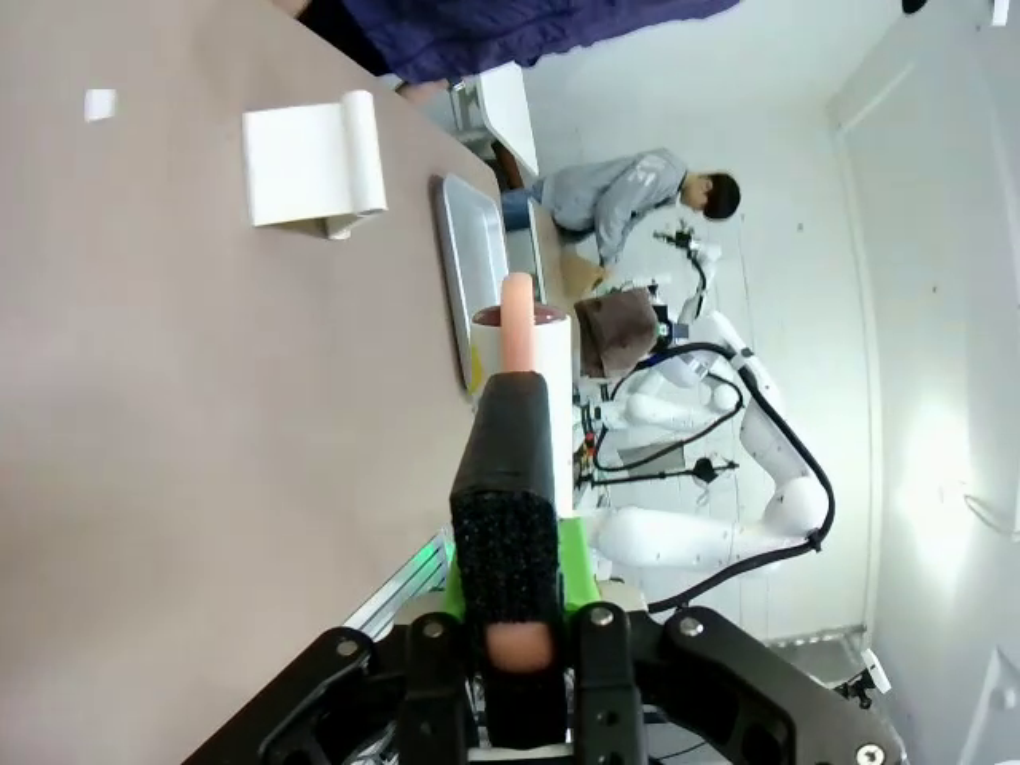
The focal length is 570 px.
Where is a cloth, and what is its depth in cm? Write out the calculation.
Pixel: (617, 325)
Edge pixels: (613, 293), (623, 374)
Span in pixels = √((623 − 613)² + (374 − 293)²) = 82 px
Real span ≈ 13.8 cm
Depth = focal length × real span ÷ span in pixels = 570 × 13.8 ÷ 82 = 95.9 cm
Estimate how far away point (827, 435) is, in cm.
363.8
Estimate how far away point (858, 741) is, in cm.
6.7
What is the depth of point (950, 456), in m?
2.438
